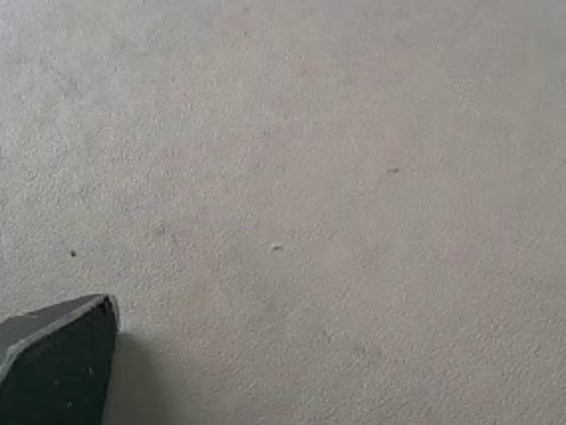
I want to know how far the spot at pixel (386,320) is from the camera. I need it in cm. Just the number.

10.6

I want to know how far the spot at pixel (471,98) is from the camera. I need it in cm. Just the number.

13.8

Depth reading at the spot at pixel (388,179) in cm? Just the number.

12.4

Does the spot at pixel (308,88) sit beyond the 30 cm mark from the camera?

Nope

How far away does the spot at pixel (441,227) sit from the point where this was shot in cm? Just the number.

11.7

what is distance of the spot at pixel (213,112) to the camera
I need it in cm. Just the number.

13.3

